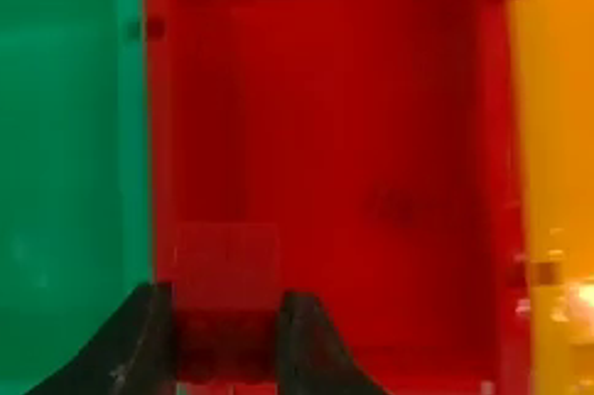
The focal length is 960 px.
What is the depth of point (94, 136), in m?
0.404
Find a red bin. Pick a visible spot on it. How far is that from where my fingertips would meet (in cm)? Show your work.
Where the fingertips would meet: pixel (224, 308), depth ≈ 14.9 cm
Red bin: pixel (330, 92), depth ≈ 38.3 cm
Ahead = object depth - fingertip depth = 38.3 - 14.9 = 23.4 cm
Right of the fingertips ≈ 3.3 cm
Down from the fingertips ≈ -6.0 cm
Straight-line distance = √(ahead² + right² + down²) = √(23.4² + 3.3² + (-6.0)²) = 24.4 cm
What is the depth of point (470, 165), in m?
0.369
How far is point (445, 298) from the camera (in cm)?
36.6
